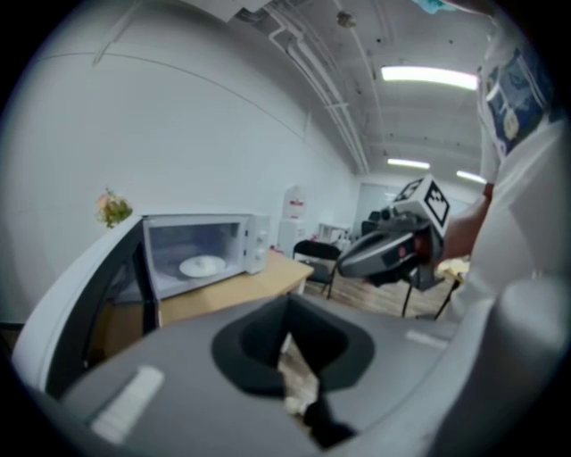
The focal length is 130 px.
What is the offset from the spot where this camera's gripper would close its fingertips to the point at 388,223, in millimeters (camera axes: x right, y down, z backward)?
(150, -62, -71)

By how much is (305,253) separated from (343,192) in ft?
9.817

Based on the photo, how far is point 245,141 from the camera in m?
1.202

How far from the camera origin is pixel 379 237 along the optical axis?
0.610ft

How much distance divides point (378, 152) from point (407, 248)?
553.0 centimetres

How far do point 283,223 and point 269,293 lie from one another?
140.4 centimetres

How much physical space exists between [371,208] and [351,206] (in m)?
0.763

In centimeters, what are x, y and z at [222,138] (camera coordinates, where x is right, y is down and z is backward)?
(-58.3, -82.0, -102.1)

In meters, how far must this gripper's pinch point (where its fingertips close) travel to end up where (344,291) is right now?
1.942

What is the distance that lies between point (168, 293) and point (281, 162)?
5.655ft

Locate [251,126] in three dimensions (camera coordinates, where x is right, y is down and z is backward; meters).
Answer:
(-0.378, -1.090, -1.201)

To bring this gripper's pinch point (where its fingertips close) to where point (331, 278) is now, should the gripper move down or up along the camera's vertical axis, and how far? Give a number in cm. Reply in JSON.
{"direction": "down", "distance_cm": 42.2}

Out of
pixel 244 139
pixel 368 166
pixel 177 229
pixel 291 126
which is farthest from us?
pixel 368 166

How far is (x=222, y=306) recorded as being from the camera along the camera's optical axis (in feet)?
1.090

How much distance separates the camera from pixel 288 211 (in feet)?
5.913

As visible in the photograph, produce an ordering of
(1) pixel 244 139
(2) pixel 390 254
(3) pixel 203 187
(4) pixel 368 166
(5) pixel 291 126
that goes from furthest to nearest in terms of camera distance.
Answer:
(4) pixel 368 166 → (5) pixel 291 126 → (1) pixel 244 139 → (3) pixel 203 187 → (2) pixel 390 254

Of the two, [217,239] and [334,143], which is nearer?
[217,239]

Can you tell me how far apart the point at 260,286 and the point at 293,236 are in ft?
4.220

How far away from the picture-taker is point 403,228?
152 mm

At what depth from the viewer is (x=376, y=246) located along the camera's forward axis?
153 millimetres

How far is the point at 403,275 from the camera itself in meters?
0.157

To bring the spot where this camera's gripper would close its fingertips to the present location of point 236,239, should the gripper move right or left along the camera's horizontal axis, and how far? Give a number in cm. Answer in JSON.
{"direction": "left", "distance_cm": 19.1}

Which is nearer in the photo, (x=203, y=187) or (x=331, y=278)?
(x=203, y=187)

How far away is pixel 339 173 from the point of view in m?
3.132

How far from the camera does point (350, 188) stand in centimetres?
395.4

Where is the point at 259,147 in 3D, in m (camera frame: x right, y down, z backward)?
(-0.304, -0.895, -1.337)

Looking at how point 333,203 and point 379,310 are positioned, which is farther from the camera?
point 333,203
